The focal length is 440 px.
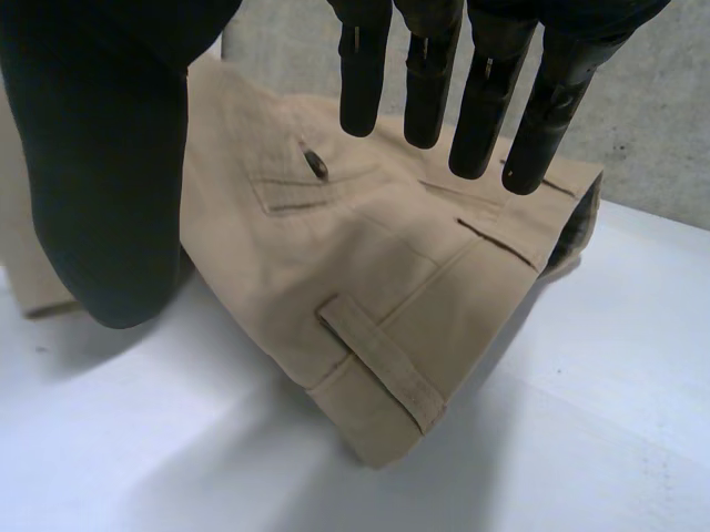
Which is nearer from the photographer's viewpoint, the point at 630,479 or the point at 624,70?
the point at 630,479

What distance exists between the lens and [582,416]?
0.672ft

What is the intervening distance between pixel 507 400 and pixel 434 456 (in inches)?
2.09

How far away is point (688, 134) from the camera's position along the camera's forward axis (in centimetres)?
57.9

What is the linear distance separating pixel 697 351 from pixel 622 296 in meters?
0.066

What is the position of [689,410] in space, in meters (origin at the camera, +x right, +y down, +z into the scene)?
(0.172, 0.076, 0.220)

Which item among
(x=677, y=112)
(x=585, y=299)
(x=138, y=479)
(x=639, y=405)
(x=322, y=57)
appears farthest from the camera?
(x=322, y=57)

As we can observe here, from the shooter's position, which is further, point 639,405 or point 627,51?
point 627,51

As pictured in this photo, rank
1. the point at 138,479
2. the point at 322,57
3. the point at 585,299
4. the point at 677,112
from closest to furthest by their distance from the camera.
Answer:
1. the point at 138,479
2. the point at 585,299
3. the point at 677,112
4. the point at 322,57

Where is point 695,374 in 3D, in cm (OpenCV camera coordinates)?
(19.9, 6.5, 25.0)

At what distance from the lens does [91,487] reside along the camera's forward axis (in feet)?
0.498

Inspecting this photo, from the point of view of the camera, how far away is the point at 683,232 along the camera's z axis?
55.9 centimetres

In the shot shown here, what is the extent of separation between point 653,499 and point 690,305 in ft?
0.760

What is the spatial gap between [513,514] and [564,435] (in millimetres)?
53

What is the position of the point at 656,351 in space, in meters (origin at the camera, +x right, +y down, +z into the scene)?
(0.186, 0.055, 0.264)

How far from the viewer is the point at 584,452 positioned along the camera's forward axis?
7.32 inches

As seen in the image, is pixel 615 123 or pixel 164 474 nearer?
pixel 164 474

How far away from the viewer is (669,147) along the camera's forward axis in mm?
594

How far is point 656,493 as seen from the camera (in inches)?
6.77

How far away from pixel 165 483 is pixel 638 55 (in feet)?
2.345

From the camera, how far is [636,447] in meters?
0.192

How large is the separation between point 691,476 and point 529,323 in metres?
0.108

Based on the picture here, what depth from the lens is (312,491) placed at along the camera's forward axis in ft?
0.525
